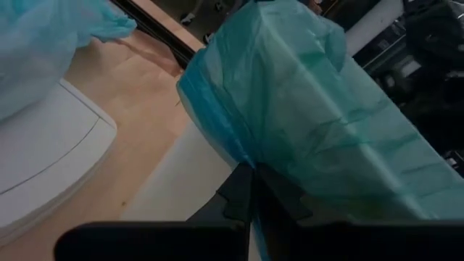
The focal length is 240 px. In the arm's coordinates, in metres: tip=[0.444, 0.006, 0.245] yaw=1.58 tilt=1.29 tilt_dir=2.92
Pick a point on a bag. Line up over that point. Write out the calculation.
Bag: pixel (47, 26)
Where the gripper would land: below the image
Offset right in the image ≈ -0.159 m
Offset up in the image ≈ 0.160 m
Image right, in the arm's axes = (cos(yaw), sin(yaw)) = (cos(1.58), sin(1.58)) = (-0.009, 1.000)
Image up, in the arm's axes = (-sin(yaw), cos(yaw)) = (-1.000, -0.009)
Move = offset right · image right + offset up · image up = -0.159 · (-0.009, 1.000) + 0.160 · (-1.000, -0.009) = (-0.159, -0.160) m
Goal = tip + move = (0.444, 0.006) + (-0.159, -0.160) = (0.285, -0.154) m
Length of the move = √((-0.159)² + (-0.160)²) = 0.226 m
Lined up before the move (within 0.02 m)? 0.226 ≥ 0.02, so no
